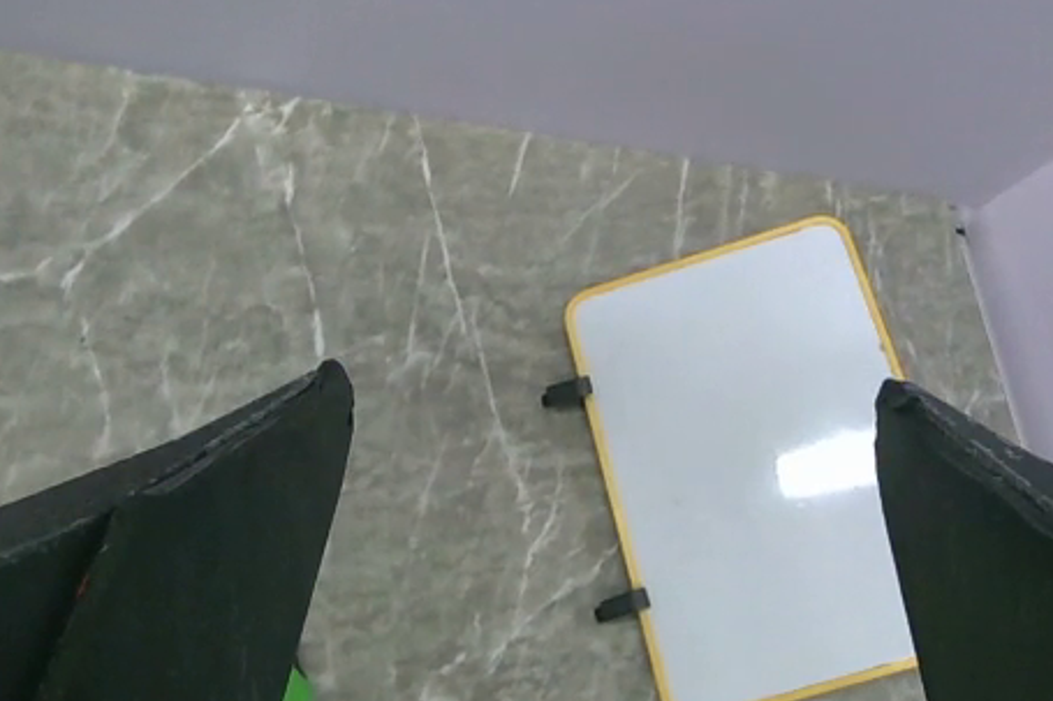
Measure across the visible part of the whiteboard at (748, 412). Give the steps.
Real size ≈ 29.7 cm
Edge pixels: (709, 253), (819, 693)
Size in the image = √((819 - 709)² + (693 - 253)²) = 454 px
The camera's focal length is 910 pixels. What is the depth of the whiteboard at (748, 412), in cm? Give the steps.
Distance = focal length · real size / size in the image = 910 · 29.7 / 454 = 59.5 cm
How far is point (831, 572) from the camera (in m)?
0.571
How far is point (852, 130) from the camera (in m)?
0.812
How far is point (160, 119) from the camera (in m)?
0.596
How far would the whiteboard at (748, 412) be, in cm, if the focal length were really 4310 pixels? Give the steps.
Distance = focal length · real size / size in the image = 4310 · 29.7 / 454 = 282.0 cm
